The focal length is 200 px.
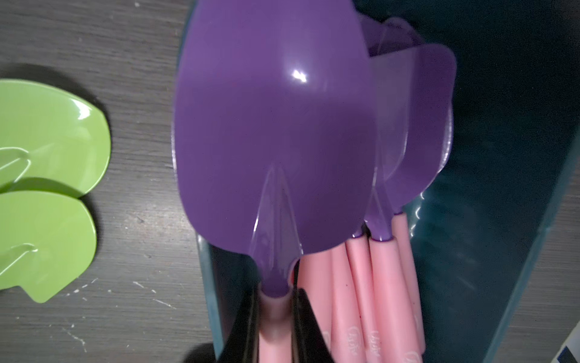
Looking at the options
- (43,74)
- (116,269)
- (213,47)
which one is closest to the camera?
(213,47)

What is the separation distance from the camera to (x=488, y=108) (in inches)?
4.34

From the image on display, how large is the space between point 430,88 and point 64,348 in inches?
13.61

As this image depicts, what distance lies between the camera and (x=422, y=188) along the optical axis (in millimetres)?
127

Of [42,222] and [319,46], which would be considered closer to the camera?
[319,46]

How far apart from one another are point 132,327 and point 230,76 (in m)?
0.229

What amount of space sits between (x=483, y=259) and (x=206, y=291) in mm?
157

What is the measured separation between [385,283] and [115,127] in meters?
0.203

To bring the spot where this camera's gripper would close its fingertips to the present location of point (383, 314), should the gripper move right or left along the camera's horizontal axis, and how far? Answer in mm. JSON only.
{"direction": "right", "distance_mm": 70}

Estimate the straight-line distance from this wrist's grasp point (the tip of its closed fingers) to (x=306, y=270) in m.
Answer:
0.037

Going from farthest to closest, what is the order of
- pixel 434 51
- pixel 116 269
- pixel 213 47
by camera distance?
1. pixel 116 269
2. pixel 434 51
3. pixel 213 47

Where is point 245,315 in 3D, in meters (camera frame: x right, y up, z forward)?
(-0.012, -0.044, 0.072)

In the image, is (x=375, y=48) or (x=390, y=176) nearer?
(x=375, y=48)

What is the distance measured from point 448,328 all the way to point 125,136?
25.4cm

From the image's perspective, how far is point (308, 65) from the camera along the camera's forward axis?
0.202ft

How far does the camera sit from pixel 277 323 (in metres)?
0.075

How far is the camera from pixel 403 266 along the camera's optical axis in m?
0.143

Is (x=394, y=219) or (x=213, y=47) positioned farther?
(x=394, y=219)

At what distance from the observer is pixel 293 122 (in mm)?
67

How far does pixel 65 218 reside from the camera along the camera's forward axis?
0.466 feet

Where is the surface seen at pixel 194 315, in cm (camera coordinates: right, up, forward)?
(-7.6, -11.1, 18.3)

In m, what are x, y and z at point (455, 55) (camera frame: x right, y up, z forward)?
(0.097, 0.065, 0.111)

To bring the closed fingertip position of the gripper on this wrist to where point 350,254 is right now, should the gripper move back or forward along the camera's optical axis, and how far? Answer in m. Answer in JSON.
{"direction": "forward", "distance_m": 0.048}

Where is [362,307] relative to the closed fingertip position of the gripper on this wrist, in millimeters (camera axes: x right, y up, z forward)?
(59, -31, 49)

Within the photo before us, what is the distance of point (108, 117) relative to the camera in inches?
5.20

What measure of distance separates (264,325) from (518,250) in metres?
0.131

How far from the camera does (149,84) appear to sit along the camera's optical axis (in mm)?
128
